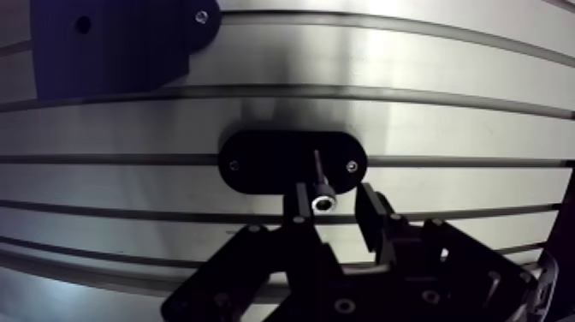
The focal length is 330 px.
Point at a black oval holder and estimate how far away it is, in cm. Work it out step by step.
Location: (260, 163)
Opposite edges: (217, 161), (367, 161)
Size in pixels = 367 - 217 = 150 px
True size ≈ 10.4 cm
Depth = focal length * true size / size in pixels = 330 * 10.4 / 150 = 22.9 cm
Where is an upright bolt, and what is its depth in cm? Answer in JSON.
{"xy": [323, 203], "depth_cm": 19.0}
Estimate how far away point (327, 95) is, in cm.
22.1
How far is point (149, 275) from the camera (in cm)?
28.3
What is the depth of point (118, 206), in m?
0.25
